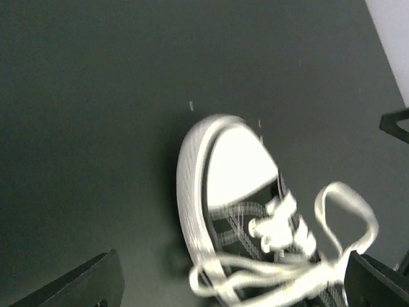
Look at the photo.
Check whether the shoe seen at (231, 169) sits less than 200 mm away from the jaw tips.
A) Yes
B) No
A

